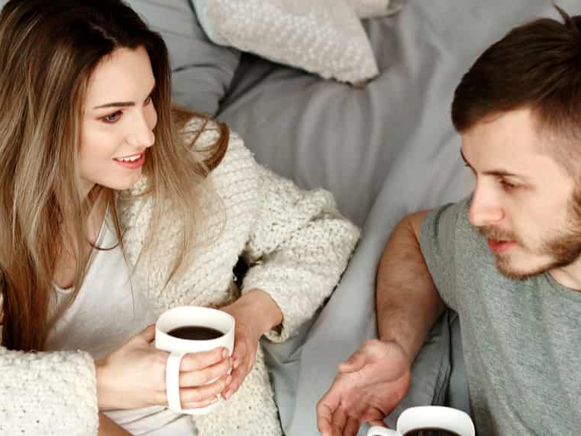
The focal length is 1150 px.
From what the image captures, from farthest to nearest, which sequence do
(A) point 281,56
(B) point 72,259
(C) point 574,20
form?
(A) point 281,56
(B) point 72,259
(C) point 574,20

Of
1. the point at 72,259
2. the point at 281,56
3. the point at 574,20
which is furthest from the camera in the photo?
the point at 281,56

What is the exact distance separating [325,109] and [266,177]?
460 mm

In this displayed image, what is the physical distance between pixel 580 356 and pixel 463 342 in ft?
0.78

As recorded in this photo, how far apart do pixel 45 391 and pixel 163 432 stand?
336mm

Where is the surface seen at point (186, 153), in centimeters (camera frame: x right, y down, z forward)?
(-14, -9, 159)

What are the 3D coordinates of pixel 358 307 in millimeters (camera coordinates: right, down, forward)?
(97, 127, 1640)

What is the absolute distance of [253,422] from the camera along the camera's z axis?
5.18 feet

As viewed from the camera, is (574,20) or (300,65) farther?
(300,65)

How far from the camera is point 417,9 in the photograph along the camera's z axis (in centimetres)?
251

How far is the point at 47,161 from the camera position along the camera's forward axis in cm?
144

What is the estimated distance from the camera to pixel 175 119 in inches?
63.8

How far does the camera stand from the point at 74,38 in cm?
141

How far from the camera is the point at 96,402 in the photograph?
1327 millimetres

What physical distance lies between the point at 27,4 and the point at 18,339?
43 centimetres

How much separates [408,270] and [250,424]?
0.31 metres

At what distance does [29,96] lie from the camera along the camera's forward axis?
1418 millimetres

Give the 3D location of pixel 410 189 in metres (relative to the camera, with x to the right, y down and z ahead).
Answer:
(0.19, -0.04, 1.81)

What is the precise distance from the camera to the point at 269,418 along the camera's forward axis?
1600mm

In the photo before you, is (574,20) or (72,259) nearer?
(574,20)

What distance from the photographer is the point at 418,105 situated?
2132 mm

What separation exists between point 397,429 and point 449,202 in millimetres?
660

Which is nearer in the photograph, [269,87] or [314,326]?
[314,326]
